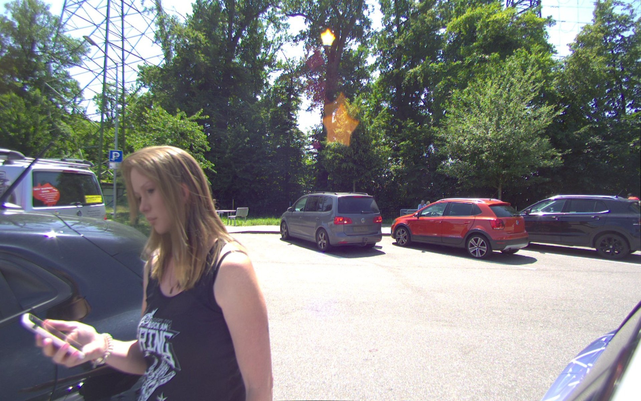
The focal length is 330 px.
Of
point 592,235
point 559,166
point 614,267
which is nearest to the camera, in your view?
point 614,267

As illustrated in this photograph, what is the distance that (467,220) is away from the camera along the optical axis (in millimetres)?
8572

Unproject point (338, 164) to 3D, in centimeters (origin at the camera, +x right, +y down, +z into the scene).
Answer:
(124, -168, 1823)

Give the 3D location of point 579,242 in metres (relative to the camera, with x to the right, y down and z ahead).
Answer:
(7.11, 1.18, 8.96)

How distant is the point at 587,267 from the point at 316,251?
6.11 m

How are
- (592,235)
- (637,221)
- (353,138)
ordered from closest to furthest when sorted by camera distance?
(637,221), (592,235), (353,138)

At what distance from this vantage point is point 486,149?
19.2 m

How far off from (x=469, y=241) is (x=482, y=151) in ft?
37.6

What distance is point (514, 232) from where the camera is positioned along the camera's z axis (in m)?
8.13

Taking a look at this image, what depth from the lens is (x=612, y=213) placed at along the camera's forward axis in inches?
332

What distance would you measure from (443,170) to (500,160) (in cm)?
364

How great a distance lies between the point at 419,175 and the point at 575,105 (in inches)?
410

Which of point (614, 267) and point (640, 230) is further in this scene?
point (640, 230)

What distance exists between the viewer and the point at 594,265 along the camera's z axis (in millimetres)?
7376

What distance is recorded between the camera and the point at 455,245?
8.85 metres

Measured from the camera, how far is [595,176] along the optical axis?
62.4ft

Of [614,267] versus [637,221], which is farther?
[637,221]

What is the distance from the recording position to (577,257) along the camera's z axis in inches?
328

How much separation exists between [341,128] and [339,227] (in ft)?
36.1

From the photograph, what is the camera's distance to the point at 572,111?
70.5 ft

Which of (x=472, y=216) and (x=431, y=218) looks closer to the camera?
(x=472, y=216)

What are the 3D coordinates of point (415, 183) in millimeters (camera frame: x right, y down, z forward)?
(7336, -952, 24568)

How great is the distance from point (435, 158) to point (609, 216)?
52.8 feet
